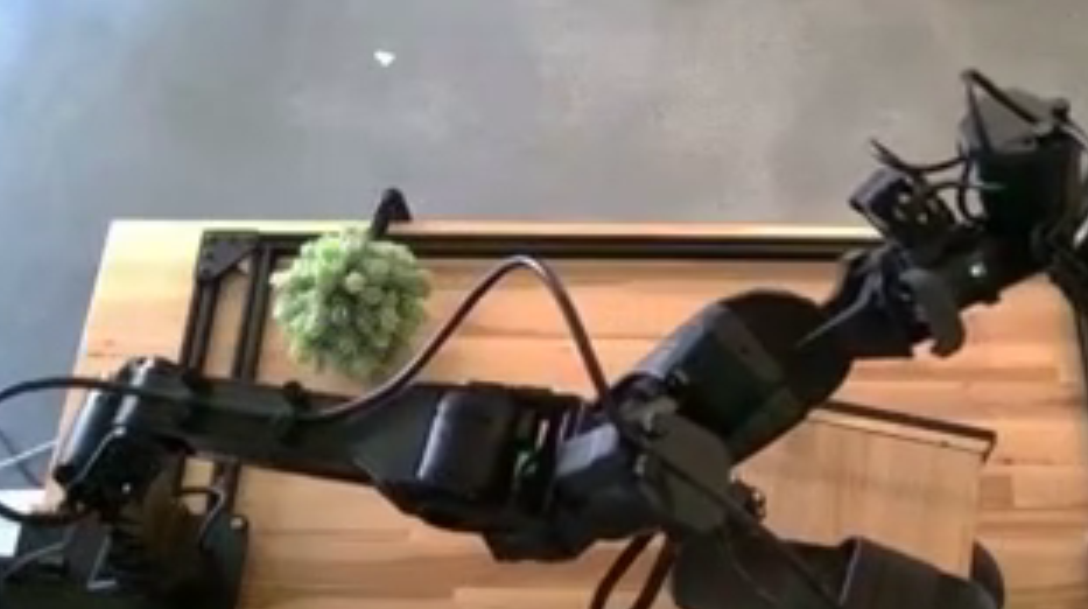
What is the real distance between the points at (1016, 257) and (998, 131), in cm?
9.2
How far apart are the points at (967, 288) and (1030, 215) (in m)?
0.063
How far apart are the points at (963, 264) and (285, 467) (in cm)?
45.7
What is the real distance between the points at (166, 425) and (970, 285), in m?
0.516
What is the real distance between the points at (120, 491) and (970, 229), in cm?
56.6
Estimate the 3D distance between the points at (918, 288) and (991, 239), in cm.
10.3
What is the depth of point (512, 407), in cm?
60.0
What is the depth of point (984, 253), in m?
0.756
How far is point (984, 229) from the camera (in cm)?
76.1
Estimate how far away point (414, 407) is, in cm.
59.7
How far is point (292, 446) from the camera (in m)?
0.601
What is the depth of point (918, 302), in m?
0.692
